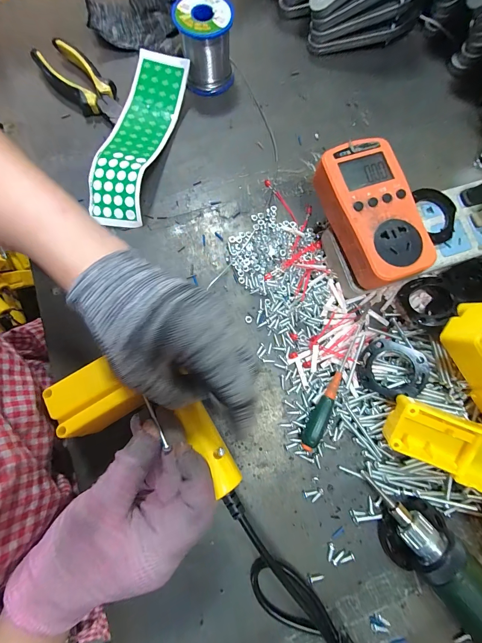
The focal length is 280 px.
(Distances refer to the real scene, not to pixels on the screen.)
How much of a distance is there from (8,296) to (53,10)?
2.063 feet

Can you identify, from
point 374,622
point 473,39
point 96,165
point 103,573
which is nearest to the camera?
point 103,573

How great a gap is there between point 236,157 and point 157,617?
0.461 meters

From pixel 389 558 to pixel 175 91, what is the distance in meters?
0.535

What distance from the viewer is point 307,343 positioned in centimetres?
28.4

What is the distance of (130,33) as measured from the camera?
36.4 cm

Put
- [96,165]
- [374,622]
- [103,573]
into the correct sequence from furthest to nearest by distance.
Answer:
1. [96,165]
2. [374,622]
3. [103,573]

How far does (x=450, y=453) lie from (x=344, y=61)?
488 millimetres

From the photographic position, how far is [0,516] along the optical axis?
0.572 feet

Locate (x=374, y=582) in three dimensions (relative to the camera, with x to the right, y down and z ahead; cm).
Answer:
(11.7, 22.7, 24.5)

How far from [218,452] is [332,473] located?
121 millimetres

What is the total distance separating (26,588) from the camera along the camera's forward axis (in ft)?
0.543

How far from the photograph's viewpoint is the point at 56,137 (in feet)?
1.119

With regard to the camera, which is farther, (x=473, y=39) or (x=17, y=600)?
(x=473, y=39)

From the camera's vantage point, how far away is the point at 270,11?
398 mm

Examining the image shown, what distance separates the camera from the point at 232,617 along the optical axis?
0.774 feet

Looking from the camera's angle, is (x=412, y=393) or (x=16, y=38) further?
(x=16, y=38)

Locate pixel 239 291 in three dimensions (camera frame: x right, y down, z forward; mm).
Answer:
(-1, -32, 298)

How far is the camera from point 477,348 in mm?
209

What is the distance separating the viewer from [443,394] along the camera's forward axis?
0.260m

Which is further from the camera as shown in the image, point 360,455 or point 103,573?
point 360,455

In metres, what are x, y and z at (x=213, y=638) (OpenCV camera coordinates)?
(-0.023, 0.262, 0.233)

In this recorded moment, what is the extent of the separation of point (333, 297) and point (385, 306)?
6.3 cm
